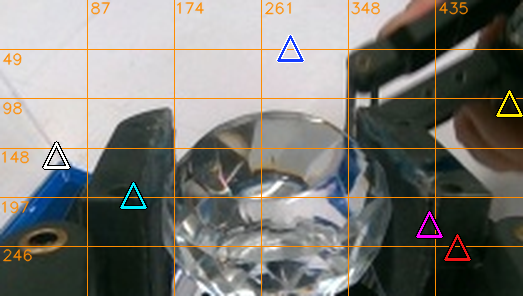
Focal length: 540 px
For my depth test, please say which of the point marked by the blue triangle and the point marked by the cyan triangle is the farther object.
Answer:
The point marked by the blue triangle.
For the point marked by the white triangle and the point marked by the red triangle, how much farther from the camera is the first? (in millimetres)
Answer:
216 mm.
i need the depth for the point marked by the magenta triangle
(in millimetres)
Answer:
80 mm.
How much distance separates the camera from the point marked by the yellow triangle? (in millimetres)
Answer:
171 mm.
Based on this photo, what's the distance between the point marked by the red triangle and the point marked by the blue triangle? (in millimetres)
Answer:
320 mm.
